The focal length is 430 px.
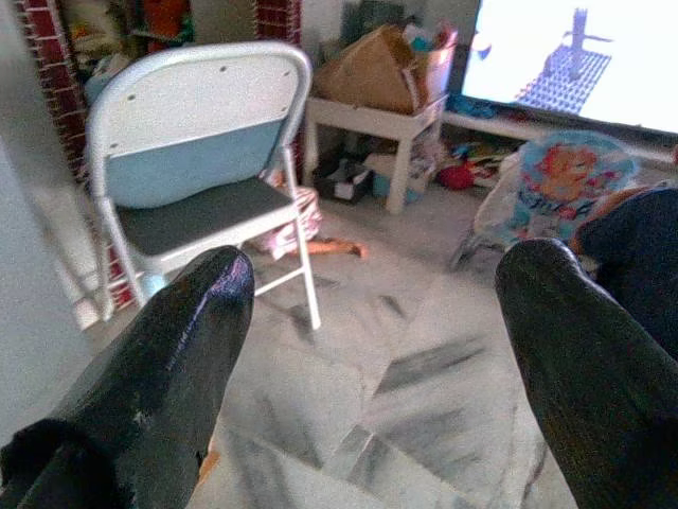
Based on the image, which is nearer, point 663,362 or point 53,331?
point 663,362

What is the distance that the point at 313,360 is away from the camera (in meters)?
1.09

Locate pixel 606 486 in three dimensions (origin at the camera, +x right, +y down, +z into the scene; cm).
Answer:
(4.1, 3.6, 6.6)

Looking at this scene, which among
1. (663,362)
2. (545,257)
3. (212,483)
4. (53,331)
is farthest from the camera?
(212,483)

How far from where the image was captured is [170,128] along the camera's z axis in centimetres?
71.3

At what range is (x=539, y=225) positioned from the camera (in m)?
1.41

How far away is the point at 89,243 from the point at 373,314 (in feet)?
2.53

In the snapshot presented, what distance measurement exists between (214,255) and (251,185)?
952 mm

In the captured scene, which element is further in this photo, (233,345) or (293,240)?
(293,240)

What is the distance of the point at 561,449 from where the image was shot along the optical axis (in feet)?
0.25

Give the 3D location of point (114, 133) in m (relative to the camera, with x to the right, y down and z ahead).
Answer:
(-0.343, -0.182, 0.651)

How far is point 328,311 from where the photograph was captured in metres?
1.24

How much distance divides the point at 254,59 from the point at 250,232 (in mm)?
347

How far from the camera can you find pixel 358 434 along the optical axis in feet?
3.06

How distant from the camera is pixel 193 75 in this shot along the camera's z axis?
0.66 metres

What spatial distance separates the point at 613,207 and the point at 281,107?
0.98 meters

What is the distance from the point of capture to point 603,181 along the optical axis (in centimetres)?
143.4
